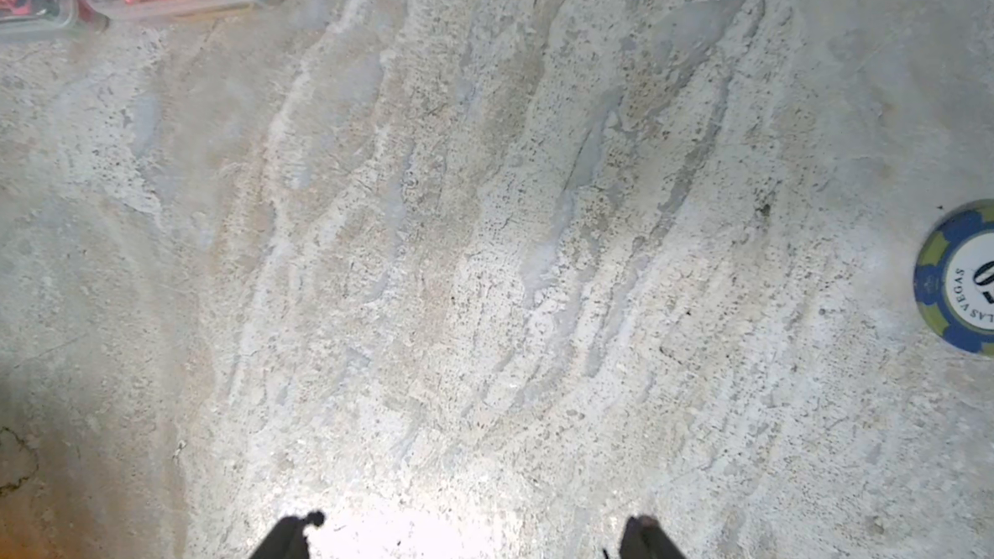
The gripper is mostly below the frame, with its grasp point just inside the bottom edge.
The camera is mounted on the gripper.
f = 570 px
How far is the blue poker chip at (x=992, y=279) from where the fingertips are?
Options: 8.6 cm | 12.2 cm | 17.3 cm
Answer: 17.3 cm
